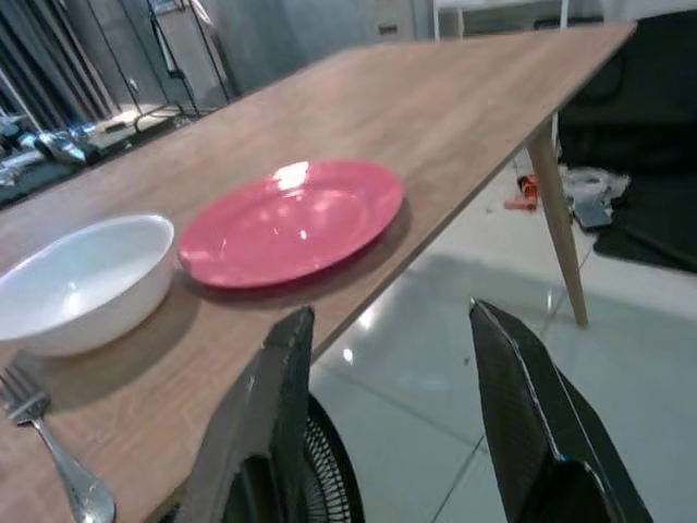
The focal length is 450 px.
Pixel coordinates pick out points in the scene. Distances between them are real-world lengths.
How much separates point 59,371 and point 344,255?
21.7 cm

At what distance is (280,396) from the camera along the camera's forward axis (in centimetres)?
7.4

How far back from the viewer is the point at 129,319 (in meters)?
0.321

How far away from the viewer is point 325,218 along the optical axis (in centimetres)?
39.4

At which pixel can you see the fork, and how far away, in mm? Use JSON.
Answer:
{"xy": [44, 436], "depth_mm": 262}

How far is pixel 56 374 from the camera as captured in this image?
30.8cm

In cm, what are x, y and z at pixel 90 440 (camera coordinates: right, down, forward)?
(-15.1, 10.4, 25.4)

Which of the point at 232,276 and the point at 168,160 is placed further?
the point at 168,160

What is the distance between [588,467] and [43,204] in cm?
84.0

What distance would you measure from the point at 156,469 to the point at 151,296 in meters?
0.139

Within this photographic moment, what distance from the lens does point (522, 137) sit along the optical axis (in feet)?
1.473

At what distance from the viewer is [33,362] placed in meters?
0.326

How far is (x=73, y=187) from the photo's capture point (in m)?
0.734

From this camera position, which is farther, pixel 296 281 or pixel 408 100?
pixel 408 100

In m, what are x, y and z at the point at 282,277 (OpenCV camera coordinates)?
(-0.052, 0.013, 0.330)

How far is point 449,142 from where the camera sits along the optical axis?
18.88 inches

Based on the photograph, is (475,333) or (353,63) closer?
(475,333)

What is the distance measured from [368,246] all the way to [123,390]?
0.196 meters
